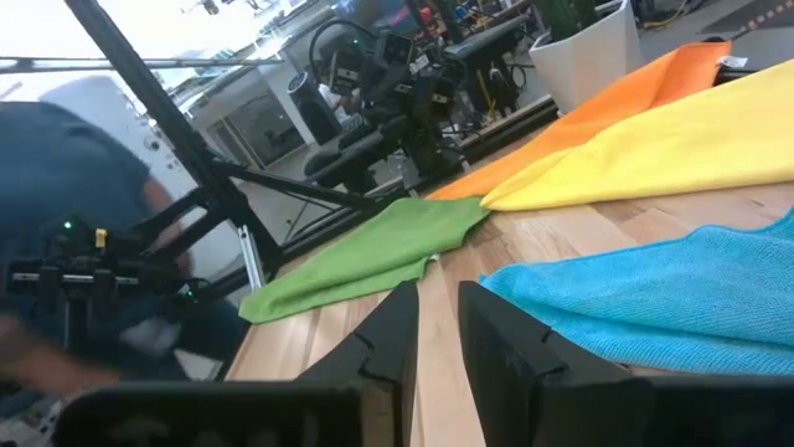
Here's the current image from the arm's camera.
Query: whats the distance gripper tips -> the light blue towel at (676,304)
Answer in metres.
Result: 0.238 metres.
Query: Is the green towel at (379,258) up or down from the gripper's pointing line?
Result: Down.
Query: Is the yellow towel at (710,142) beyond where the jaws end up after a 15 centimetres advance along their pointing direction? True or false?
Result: True.
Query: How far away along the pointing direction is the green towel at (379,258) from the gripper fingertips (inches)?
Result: 15.4 inches.
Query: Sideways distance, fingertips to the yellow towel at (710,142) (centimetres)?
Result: 29.7 centimetres right.
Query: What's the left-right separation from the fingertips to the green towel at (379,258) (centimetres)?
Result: 3.6 centimetres left.
